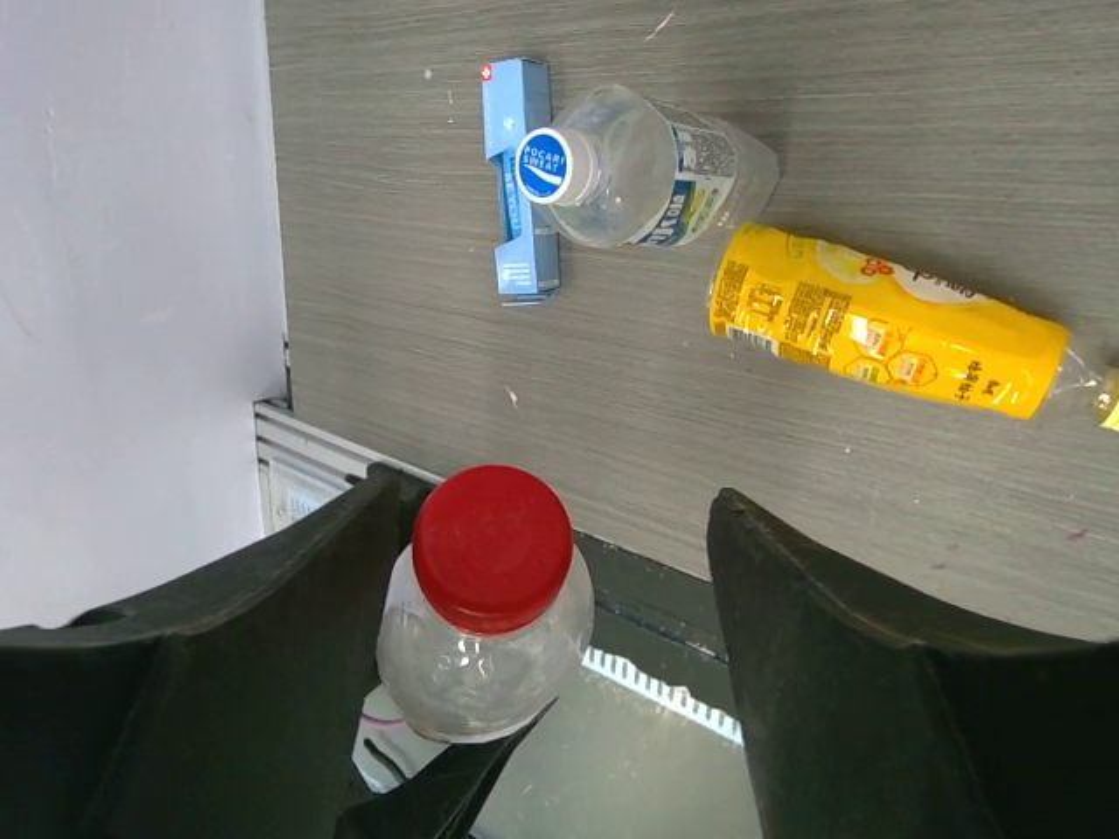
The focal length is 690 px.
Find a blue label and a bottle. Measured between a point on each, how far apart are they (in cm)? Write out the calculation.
Blue label: at (542, 165), depth ~ 27.5 cm
Bottle: at (632, 170), depth ~ 29.0 cm
Difference across the image ~ 3.8 cm
Depth difference = 29.0 - 27.5 = 1.5 cm
Total distance = sqrt(difference across the image**2 + depth difference**2) = sqrt(3.8**2 + 1.5**2) = 4.1 cm
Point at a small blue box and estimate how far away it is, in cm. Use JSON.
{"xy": [514, 83], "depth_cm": 46.6}
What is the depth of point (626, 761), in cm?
60.3
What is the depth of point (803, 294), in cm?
35.7
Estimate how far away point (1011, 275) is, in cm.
35.7
